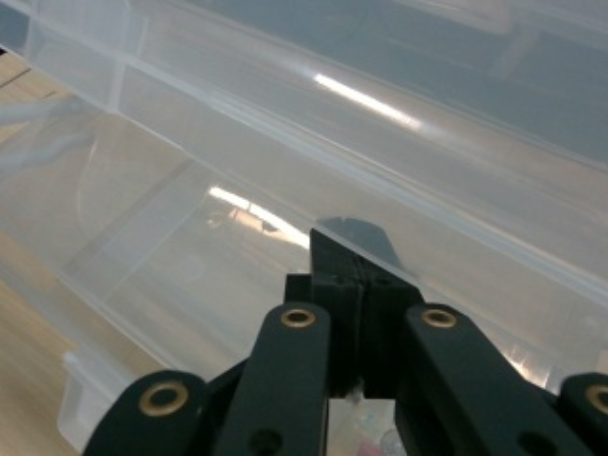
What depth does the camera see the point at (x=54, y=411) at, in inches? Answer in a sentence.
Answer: Measured from the camera, the point at (x=54, y=411) is 10.1 inches away.
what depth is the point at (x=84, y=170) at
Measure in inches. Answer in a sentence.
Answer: Looking through the camera, the point at (x=84, y=170) is about 14.3 inches away.
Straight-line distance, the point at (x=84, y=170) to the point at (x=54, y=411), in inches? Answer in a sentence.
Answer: The distance of the point at (x=84, y=170) from the point at (x=54, y=411) is about 7.9 inches.
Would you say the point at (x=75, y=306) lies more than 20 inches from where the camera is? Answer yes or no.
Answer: no
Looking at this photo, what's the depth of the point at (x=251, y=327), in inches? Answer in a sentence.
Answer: The z-distance from the camera to the point at (x=251, y=327) is 11.4 inches.
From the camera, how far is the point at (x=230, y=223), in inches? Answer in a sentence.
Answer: The distance between the lens and the point at (x=230, y=223) is 13.1 inches.
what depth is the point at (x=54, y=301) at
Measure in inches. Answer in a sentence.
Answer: The distance between the lens and the point at (x=54, y=301) is 11.8 inches.
